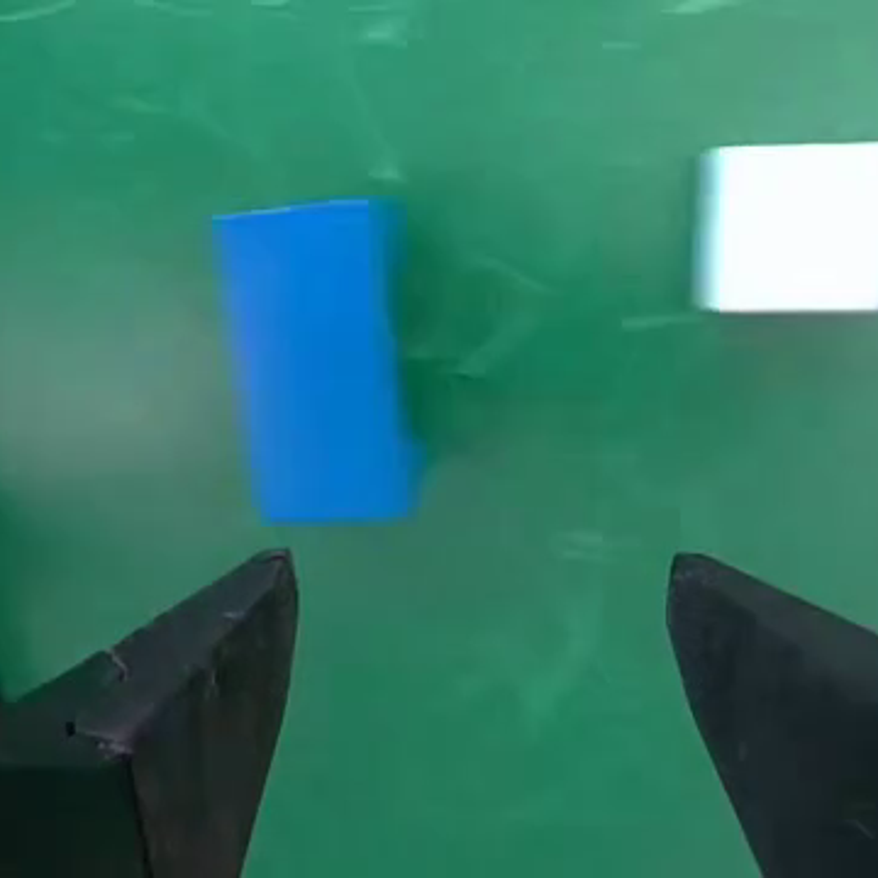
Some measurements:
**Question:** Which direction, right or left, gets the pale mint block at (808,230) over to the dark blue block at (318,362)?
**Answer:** left

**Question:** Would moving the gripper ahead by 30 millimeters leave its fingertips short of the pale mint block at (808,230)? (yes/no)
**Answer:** yes

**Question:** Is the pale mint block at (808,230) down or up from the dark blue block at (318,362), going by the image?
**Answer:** up

